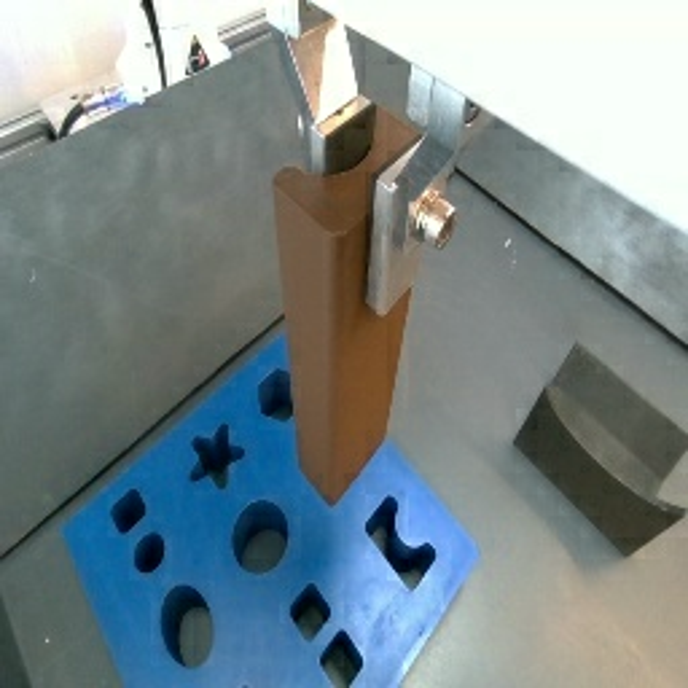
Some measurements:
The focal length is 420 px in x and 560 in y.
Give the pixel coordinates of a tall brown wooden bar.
(x=337, y=337)

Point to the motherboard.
I can't spot any motherboard.

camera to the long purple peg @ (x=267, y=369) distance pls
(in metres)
I don't see a long purple peg.

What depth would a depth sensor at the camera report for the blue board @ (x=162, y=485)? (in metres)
0.34m

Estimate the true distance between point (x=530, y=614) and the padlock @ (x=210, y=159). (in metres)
I can't tell, because I don't see any padlock.

